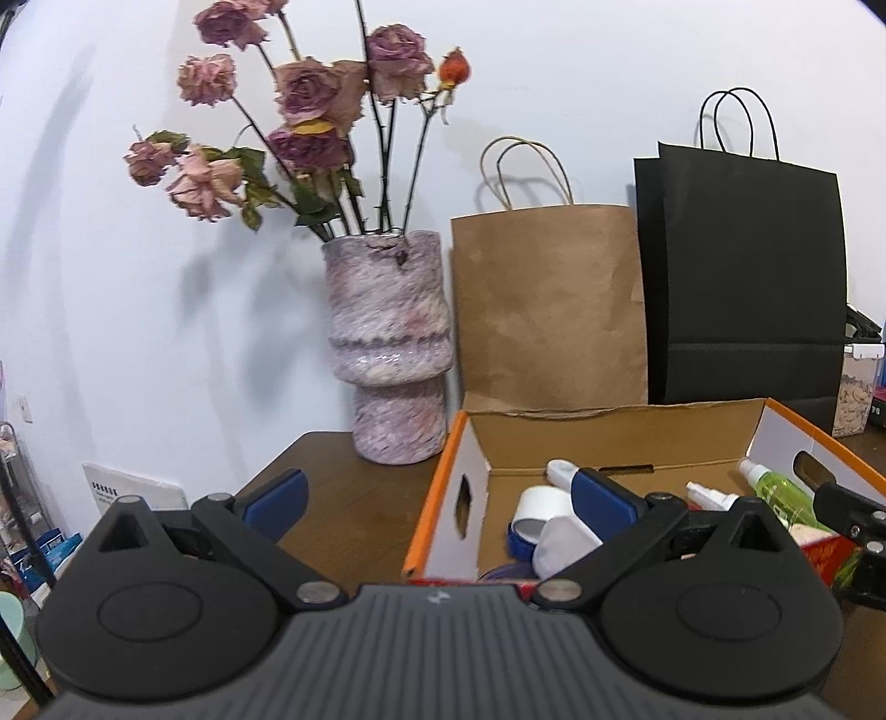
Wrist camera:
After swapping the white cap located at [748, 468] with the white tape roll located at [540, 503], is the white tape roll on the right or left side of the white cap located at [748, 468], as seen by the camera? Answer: Right.
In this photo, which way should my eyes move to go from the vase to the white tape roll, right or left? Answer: Right.
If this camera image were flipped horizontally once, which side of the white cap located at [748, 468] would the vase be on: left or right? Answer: Right.
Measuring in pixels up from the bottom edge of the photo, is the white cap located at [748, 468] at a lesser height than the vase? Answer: Yes.
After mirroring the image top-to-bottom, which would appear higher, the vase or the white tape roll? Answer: The white tape roll.
